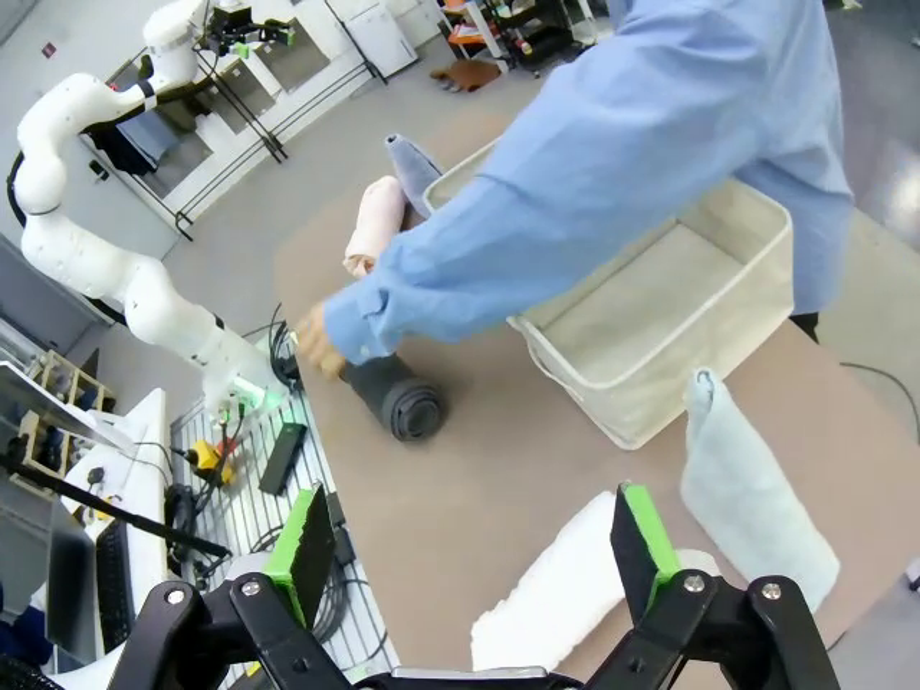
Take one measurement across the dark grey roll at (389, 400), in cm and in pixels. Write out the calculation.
True size ≈ 7.4 cm
Edges: (374, 414), (416, 377)
Size in the image = √((416 − 374)² + (414 − 377)²) = 56 px
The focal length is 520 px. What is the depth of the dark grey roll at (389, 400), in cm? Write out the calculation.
Depth = focal length × true size ÷ size in the image = 520 × 7.4 ÷ 56 = 68.7 cm
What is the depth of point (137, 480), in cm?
103.3
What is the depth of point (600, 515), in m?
0.457
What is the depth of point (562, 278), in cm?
46.4
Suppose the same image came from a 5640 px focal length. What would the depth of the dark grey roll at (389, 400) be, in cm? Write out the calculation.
Depth = focal length × true size ÷ size in the image = 5640 × 7.4 ÷ 56 = 745.3 cm
